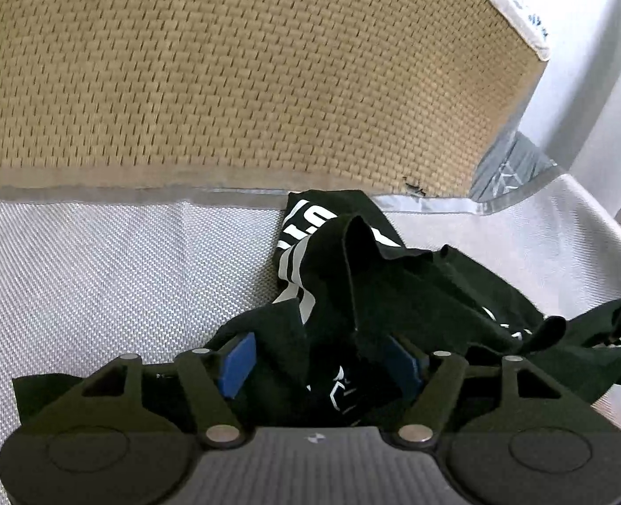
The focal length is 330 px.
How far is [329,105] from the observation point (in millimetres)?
394

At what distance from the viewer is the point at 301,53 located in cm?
34.3

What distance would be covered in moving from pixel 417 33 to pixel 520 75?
0.255 meters

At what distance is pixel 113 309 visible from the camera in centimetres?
23.3

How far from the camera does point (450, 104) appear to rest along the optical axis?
17.85 inches

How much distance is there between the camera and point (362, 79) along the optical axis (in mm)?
387

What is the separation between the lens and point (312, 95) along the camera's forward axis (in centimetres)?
37.9

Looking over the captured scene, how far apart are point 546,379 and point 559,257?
54.8 cm

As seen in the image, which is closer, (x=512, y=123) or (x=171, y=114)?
(x=171, y=114)

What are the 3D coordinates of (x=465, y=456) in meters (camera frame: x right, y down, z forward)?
(0.029, 0.038, 0.047)

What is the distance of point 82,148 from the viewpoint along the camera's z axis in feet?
1.006

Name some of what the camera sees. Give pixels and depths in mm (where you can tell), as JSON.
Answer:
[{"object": "upright tan woven panel", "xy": [237, 74], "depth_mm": 333}, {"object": "crumpled black garment", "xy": [413, 290]}]

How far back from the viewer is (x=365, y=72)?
1.252 feet

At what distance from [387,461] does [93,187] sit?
0.406m

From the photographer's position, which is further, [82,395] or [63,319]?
[63,319]

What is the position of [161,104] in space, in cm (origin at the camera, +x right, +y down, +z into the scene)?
(-17.2, -16.9, 32.1)

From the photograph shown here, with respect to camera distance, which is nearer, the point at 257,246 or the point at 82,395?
the point at 82,395

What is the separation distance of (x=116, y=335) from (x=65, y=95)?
27.9 centimetres
